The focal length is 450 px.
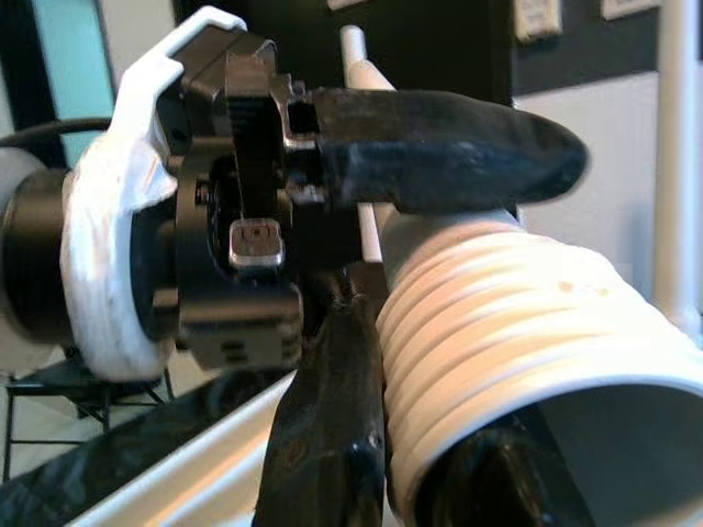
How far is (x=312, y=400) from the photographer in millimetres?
62

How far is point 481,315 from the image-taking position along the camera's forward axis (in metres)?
0.061

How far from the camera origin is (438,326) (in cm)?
6.3

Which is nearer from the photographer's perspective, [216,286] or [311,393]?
[311,393]

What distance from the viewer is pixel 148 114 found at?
4.55 inches

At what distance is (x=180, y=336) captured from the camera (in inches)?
3.86

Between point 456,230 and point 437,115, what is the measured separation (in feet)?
0.065

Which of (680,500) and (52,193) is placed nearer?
(680,500)

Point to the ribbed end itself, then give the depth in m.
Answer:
[494, 320], 0.060 m

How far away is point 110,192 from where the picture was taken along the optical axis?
87 mm

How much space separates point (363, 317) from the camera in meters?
0.076

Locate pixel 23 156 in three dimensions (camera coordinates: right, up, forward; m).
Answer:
(-0.080, 0.025, 0.108)

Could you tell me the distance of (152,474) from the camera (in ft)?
1.065

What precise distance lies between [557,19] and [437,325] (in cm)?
75.6

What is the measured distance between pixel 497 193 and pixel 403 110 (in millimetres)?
22

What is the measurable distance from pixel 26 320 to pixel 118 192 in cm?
3.6

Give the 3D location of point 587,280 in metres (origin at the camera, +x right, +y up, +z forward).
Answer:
(0.034, -0.003, 0.064)
